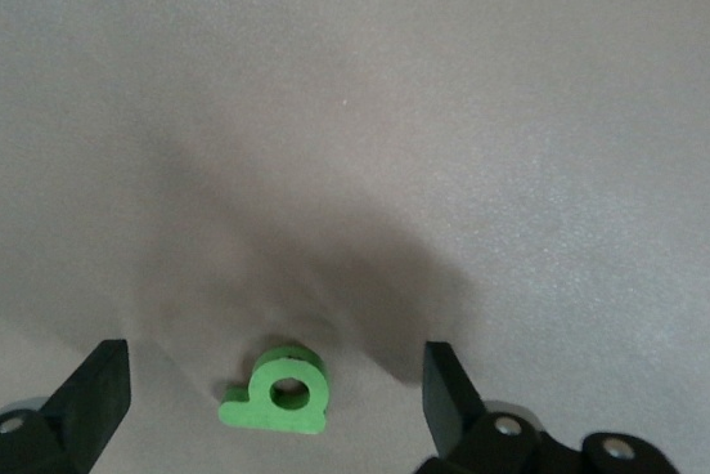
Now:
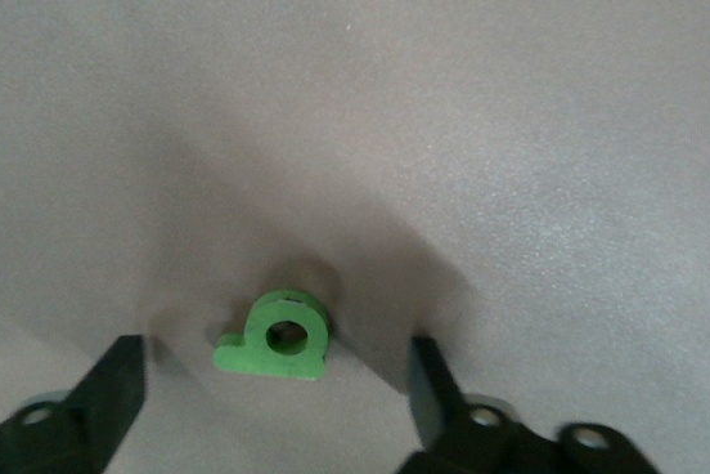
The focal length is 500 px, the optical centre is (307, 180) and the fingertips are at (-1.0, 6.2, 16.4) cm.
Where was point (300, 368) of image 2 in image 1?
[302, 422]
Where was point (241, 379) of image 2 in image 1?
[245, 431]
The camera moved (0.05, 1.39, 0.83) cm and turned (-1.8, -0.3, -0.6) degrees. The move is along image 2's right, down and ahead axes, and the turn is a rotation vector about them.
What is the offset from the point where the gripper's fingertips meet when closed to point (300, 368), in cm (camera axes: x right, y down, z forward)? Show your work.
Same point in image 1: (302, 422)
Lens distortion: small
Corrected for the turn = (302, 422) rotated by (1.8, 0.3, 0.6) degrees = (302, 403)
Disparity in y = 403 - 368 = 35 px
Pixels from centre = 403 - 180 = 223 px
Depth = (focal length * move down - pixels from centre * move ahead) / disparity = (500 * 1.39 - 223 * 0.83) / 35 = (695 - 185.09) / 35 = 509.91 / 35 = 14.6 cm
Right of the camera = (x - centre x) * depth / focal length = (300 - 307) * 14.6 / 500 = -0.2 cm
Down from the camera = (y - centre y) * depth / focal length = (368 - 180) * 14.6 / 500 = 5.5 cm
From the fingertips = (right, down, depth) - fingertips = (-0.2, 5.5, 14.6) - (-1.0, 6.2, 16.4) = (0.8, -0.7, -1.8) cm
Between the fingers? yes
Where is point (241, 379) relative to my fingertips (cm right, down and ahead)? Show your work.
Same point in image 1: (245, 431)
Lens distortion: small
Corrected for the turn = (245, 431) rotated by (1.8, 0.3, 0.6) degrees = (246, 411)
Disparity in y = 411 - 379 = 32 px
Pixels from centre = 411 - 180 = 231 px
Depth = (focal length * move down - pixels from centre * move ahead) / disparity = (500 * 1.39 - 231 * 0.83) / 32 = (695 - 191.73) / 32 = 503.27 / 32 = 15.7 cm
Right of the camera = (x - centre x) * depth / focal length = (241 - 307) * 15.7 / 500 = -2.1 cm
Down from the camera = (y - centre y) * depth / focal length = (379 - 180) * 15.7 / 500 = 6.2 cm
From the fingertips = (right, down, depth) - fingertips = (-2.1, 6.2, 15.7) - (-1.0, 6.2, 16.4) = (-1.1, 0.0, -0.7) cm
Between the fingers? yes
